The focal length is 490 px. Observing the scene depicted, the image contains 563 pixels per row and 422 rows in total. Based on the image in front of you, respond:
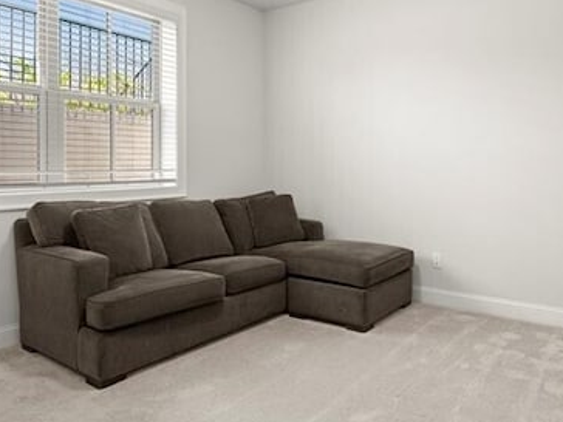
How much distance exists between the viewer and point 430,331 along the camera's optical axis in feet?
10.6

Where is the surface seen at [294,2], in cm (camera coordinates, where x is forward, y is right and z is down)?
(456, 13, -200)

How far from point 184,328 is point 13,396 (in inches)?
33.0

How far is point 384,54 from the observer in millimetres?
3985

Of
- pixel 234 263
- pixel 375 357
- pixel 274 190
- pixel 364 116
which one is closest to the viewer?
pixel 375 357

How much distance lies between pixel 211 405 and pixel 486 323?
199cm

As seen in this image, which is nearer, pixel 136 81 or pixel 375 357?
pixel 375 357

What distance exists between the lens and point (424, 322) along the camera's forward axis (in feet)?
11.3

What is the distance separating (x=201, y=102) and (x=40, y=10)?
1.40m

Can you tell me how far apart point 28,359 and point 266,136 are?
280cm

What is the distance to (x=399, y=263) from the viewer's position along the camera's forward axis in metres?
3.61

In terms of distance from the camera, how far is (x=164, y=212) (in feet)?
12.0

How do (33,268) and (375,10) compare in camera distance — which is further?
(375,10)

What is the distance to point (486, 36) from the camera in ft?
11.1

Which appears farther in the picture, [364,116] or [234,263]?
[364,116]

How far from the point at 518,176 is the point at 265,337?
2071 millimetres

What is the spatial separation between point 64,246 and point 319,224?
2.06 metres

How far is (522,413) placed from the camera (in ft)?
7.02

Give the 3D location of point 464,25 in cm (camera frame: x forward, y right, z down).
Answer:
(350, 139, -141)

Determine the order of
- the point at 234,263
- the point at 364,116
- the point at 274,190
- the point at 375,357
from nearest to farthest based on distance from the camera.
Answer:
the point at 375,357
the point at 234,263
the point at 364,116
the point at 274,190

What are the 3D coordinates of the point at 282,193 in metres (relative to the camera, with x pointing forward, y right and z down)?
(4.87, 0.02, -0.18)

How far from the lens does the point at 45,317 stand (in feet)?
9.56

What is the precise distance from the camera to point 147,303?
107 inches
